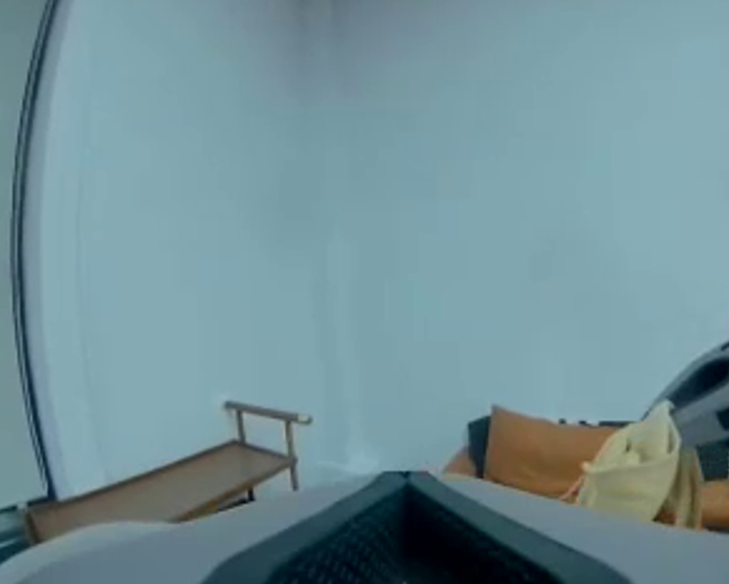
As far as I can tell, the spot at pixel (356, 392) is 166 cm from the camera.
In this image, the depth of the spot at pixel (479, 261) is roughly 137 cm.
From the lens, the spot at pixel (417, 429) is about 152 cm away.
The range from the camera to the spot at pixel (514, 124) is 127 cm.
From the spot at pixel (417, 429) to the spot at pixel (710, 294) it is 122 cm.
